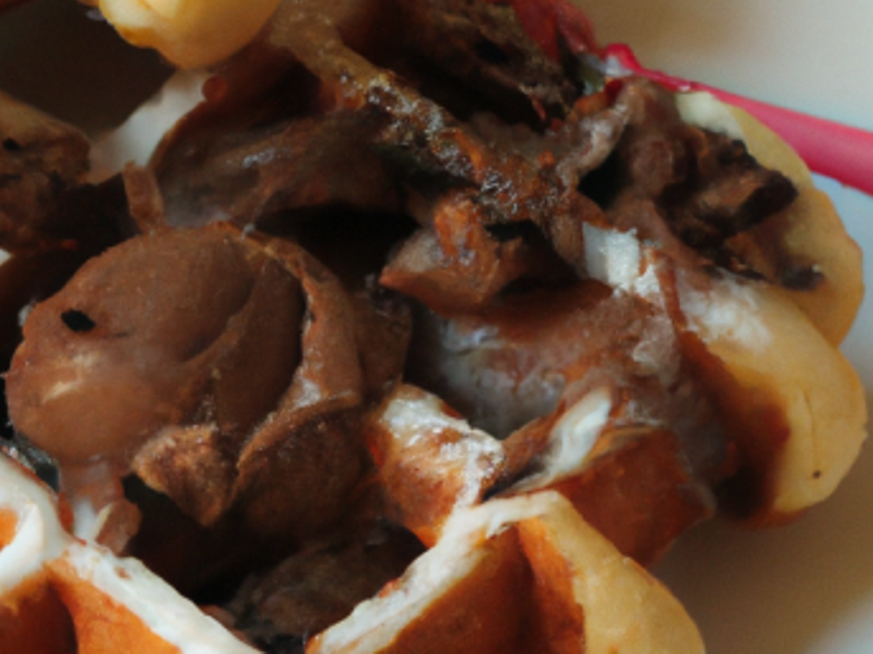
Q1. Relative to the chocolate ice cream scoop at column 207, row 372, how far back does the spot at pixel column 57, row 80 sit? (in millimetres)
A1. 52

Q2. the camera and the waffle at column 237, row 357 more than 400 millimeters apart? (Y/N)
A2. N.

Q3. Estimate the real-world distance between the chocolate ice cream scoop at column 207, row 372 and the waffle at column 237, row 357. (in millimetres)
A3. 3

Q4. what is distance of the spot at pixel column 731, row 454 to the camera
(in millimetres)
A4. 193

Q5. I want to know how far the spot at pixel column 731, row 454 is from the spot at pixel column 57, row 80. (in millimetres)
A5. 79

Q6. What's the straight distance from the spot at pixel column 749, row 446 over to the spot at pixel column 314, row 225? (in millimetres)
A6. 42

